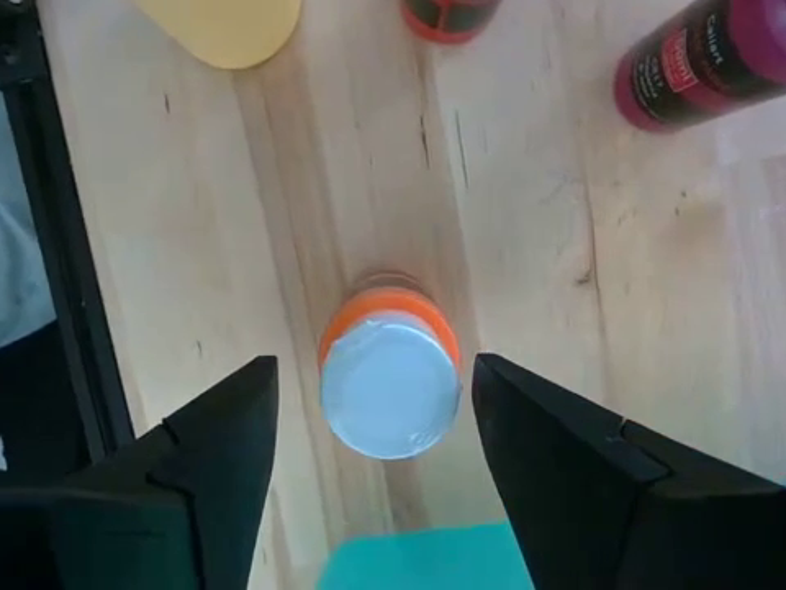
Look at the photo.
1. Horizontal position check: is the white cap at (390,371) right or left of the small pink paint bottle at (739,51) in the image?
left
2. Within the camera frame, is the white cap at (390,371) situated up or down from the small pink paint bottle at (739,51)?
down
3. do the fingertips overshoot the small pink paint bottle at (739,51) when the gripper goes 8.1 centimeters forward? Answer yes or no.
Yes.
